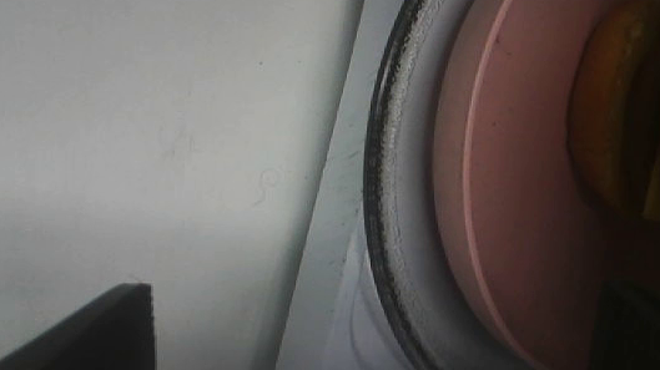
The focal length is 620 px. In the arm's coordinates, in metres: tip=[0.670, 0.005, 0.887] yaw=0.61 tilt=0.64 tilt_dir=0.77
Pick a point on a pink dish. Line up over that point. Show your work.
Pink dish: at (512, 178)
Going straight down, the gripper lands at: (140, 171)
Offset right in the image: about 0.146 m
Offset up in the image: about -0.015 m
Image right, in the arm's axes = (cos(yaw), sin(yaw)) = (cos(0.61), sin(0.61)) = (0.820, 0.573)
Image up, in the arm's axes = (-sin(yaw), cos(yaw)) = (-0.573, 0.820)
Move = offset right * image right + offset up * image up = 0.146 * (0.820, 0.573) + (-0.015) * (-0.573, 0.820) = (0.128, 0.071) m
Goal = tip + move = (0.670, 0.005) + (0.128, 0.071) = (0.798, 0.076) m
Length of the move = sqrt(0.128^2 + 0.071^2) = 0.146 m
Lined up already (within 0.02 m)? 0.146 >= 0.02, so no
